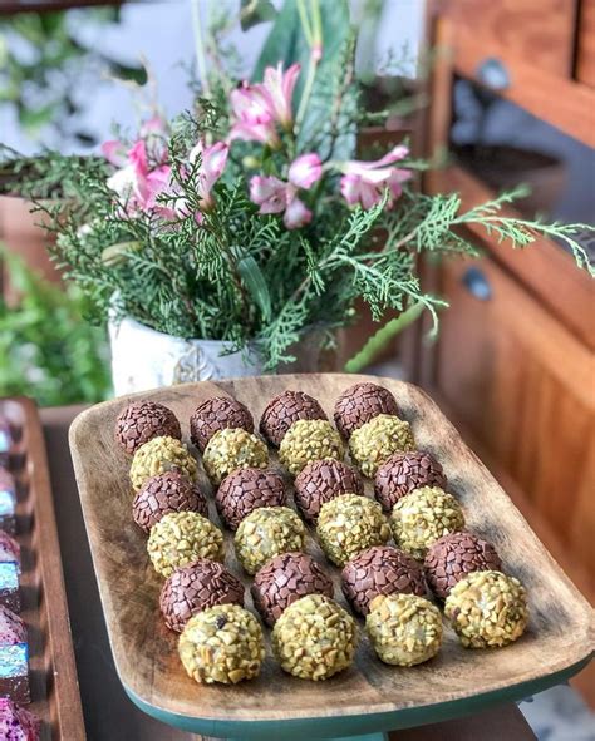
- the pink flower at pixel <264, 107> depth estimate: 86 cm
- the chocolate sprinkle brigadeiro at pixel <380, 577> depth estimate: 69 cm
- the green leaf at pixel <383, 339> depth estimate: 95 cm
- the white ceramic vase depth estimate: 86 cm
